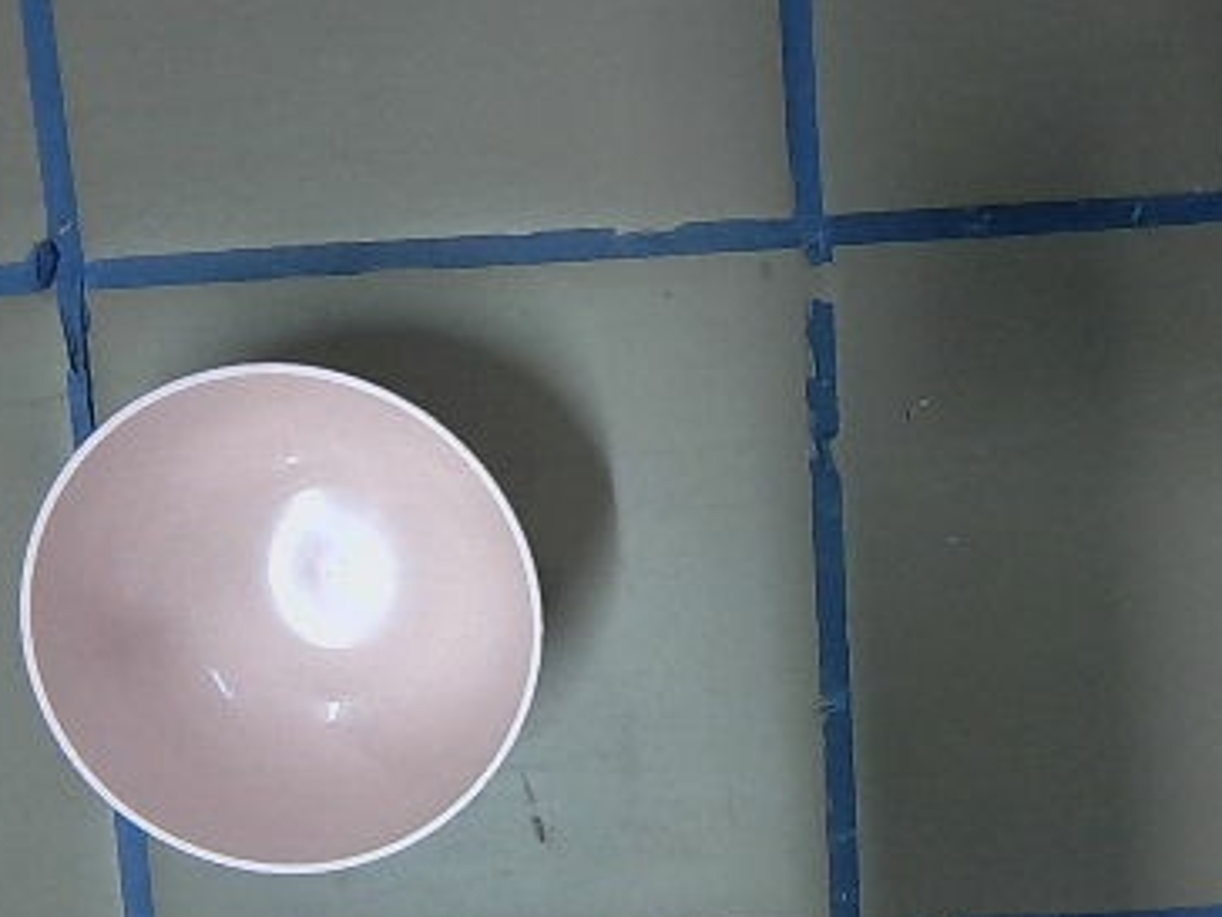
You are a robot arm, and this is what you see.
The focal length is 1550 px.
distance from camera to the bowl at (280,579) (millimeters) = 503
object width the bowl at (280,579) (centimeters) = 15
